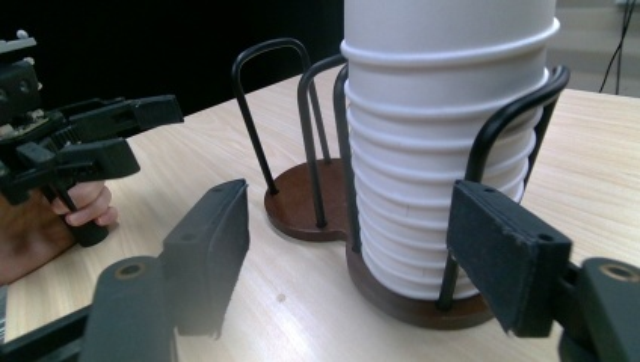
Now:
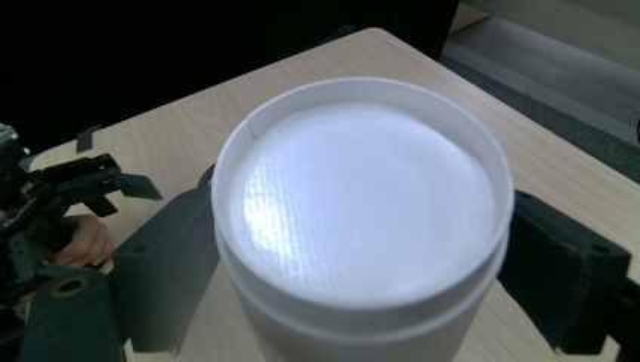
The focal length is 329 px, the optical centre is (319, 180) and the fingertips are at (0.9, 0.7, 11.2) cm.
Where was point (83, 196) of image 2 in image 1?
[97, 131]
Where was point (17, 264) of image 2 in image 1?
[30, 154]
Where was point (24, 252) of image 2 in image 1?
[39, 149]
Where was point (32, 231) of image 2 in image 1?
[45, 144]
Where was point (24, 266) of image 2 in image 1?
[39, 155]
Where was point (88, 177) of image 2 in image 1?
[103, 108]
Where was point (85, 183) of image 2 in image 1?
[100, 111]
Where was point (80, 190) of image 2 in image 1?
[94, 123]
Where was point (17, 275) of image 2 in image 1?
[31, 163]
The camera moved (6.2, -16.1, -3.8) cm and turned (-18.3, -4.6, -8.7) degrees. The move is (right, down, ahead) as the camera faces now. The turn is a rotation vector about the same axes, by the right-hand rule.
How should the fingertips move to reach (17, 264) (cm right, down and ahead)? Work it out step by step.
In image 1: (30, 154)
Lens distortion: small
Corrected for the turn = (30, 154) rotated by (18.3, 4.6, 8.7) degrees = (64, 3)
Disparity in y = 3 − 264 = -261 px
Pixels from centre = 3 − 180 = -177 px
Depth = (focal length × move down − pixels from centre × move ahead) / disparity = (329 × (-16.1) − (-177) × (-3.8)) / (-261) = (-5296.9 − 672.6) / (-261) = -5969.5 / (-261) = 22.9 cm
Right of the camera ≈ -21.2 cm
Down from the camera ≈ 5.9 cm
From the fingertips = (right, down, depth) − fingertips = (-21.2, 5.9, 22.9) − (0.9, 0.7, 11.2) = (-22.1, 5.2, 11.7) cm
If I closed now, would that point be between the fingertips? no
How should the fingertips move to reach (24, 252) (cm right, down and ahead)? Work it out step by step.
In image 1: (39, 149)
Lens distortion: small
Corrected for the turn = (39, 149) rotated by (18.3, 4.6, 8.7) degrees = (72, -2)
Disparity in y = -2 − 252 = -254 px
Pixels from centre = -2 − 180 = -182 px
Depth = (focal length × move down − pixels from centre × move ahead) / disparity = (329 × (-16.1) − (-182) × (-3.8)) / (-254) = (-5296.9 − 691.6) / (-254) = -5988.5 / (-254) = 23.6 cm
Right of the camera = (x − centre x) × depth / focal length = (24 − 319) × 23.6 / 329 = -21.2 cm
Down from the camera = (y − centre y) × depth / focal length = (252 − 180) × 23.6 / 329 = 5.2 cm
From the fingertips = (right, down, depth) − fingertips = (-21.2, 5.2, 23.6) − (0.9, 0.7, 11.2) = (-22.1, 4.5, 12.4) cm
If I closed now, would that point be between the fingertips? no
